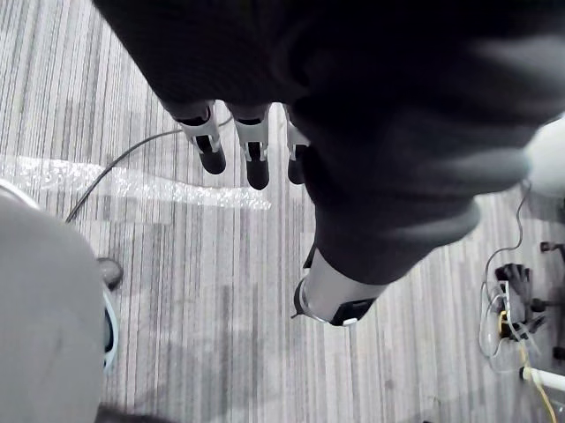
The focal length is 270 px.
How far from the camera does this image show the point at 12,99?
0.471m

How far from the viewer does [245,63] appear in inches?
2.75

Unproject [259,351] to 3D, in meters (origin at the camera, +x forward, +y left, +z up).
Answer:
(0.646, 0.071, -0.309)

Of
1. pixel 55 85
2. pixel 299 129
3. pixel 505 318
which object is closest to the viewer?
pixel 299 129

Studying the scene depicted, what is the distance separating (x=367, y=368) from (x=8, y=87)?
3.436 feet

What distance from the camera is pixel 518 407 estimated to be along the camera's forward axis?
113.7 cm

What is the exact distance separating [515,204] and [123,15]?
64.54 inches

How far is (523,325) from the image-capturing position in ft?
3.841

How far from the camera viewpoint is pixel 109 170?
0.537m

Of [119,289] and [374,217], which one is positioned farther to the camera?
[119,289]

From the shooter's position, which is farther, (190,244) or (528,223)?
(528,223)

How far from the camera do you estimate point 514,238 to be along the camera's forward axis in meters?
1.244

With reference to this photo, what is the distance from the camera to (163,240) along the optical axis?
571 millimetres

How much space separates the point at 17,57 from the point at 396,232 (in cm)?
72.8

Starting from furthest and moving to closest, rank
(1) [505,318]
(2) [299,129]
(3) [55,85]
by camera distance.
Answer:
(1) [505,318] → (3) [55,85] → (2) [299,129]

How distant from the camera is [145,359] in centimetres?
53.0

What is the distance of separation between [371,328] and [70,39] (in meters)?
1.007

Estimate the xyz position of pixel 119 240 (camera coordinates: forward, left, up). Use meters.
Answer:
(0.532, 0.334, -0.035)

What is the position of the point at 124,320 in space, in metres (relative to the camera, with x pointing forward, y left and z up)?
(0.520, 0.317, -0.188)

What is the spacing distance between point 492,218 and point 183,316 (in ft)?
4.196

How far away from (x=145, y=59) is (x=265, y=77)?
3.5cm

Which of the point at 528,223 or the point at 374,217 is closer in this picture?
the point at 374,217

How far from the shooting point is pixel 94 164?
0.525 m
